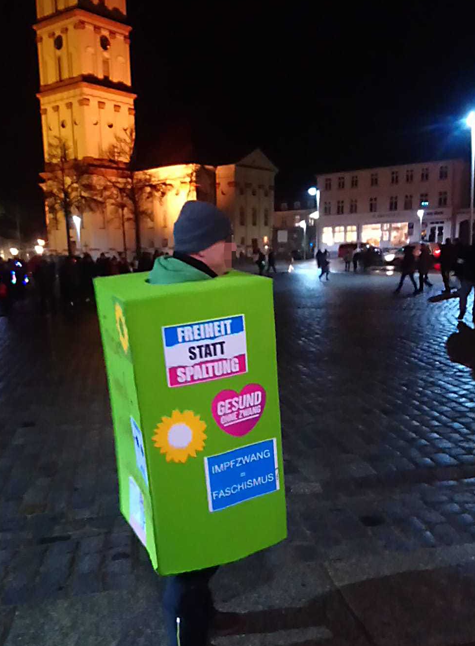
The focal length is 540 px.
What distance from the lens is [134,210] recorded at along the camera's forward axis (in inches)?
2559

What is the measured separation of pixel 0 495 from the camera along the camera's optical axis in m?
4.55

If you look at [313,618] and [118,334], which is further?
[313,618]

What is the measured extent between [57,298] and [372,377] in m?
18.1

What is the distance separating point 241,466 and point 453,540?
2.10 meters

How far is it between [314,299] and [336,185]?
57271mm

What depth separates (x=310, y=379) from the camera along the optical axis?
798 centimetres

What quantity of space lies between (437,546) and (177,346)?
2577 millimetres

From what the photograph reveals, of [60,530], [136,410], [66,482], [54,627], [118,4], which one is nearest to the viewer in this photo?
[136,410]

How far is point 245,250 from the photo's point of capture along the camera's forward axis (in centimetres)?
7054

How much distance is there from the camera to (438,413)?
249 inches

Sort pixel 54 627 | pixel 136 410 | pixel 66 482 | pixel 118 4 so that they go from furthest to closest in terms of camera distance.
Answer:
1. pixel 118 4
2. pixel 66 482
3. pixel 54 627
4. pixel 136 410

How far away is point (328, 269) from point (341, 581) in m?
25.9

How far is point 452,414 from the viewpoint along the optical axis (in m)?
6.26

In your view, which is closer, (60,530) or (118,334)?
(118,334)

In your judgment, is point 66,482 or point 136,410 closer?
point 136,410

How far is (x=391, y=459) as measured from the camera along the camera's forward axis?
5.10 metres

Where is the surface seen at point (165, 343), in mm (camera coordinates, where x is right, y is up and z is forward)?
(-283, -78, 2107)

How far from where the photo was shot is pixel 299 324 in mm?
13159

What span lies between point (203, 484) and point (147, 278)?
0.94 metres

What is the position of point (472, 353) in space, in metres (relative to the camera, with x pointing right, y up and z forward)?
(4.06, -0.52, 9.39)

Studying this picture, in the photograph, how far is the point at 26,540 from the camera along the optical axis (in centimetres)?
384

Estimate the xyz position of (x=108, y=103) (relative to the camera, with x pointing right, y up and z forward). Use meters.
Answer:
(-16.38, 27.90, 66.72)
